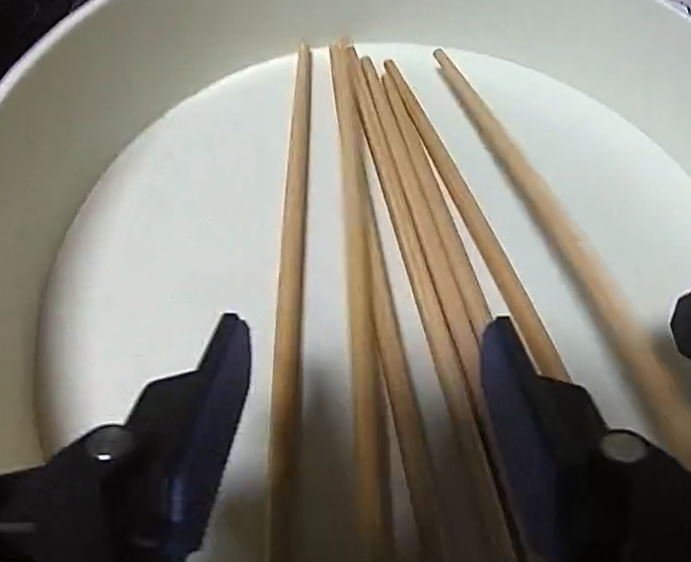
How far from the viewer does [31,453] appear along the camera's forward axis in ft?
0.484

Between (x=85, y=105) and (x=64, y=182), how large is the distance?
0.085 ft

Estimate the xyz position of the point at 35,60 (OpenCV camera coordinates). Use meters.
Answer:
(-0.090, -0.060, 0.149)

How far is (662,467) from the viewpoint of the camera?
0.075 metres

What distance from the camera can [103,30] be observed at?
0.168m

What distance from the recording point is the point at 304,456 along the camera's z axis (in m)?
0.165

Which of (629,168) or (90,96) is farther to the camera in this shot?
(629,168)

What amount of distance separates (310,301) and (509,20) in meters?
0.148

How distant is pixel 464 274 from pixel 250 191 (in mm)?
77

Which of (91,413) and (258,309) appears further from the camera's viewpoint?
(258,309)

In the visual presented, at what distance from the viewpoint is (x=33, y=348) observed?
167mm

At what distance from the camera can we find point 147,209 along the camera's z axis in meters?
0.196

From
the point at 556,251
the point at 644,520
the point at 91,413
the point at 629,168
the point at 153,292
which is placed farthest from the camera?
the point at 629,168

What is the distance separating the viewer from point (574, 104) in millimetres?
243

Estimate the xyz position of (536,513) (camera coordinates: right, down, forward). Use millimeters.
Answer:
(28, 36, 84)

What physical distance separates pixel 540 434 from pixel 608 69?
0.654 ft

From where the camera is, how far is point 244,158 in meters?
0.211

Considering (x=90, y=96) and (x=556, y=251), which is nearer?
(x=90, y=96)

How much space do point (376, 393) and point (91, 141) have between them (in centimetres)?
12.3

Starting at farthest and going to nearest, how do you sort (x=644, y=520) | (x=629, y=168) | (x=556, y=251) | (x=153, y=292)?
(x=629, y=168)
(x=556, y=251)
(x=153, y=292)
(x=644, y=520)

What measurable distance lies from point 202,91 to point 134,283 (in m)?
0.084

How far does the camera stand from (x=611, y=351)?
191mm

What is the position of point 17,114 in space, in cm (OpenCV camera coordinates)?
(-9.4, -4.3, 14.8)
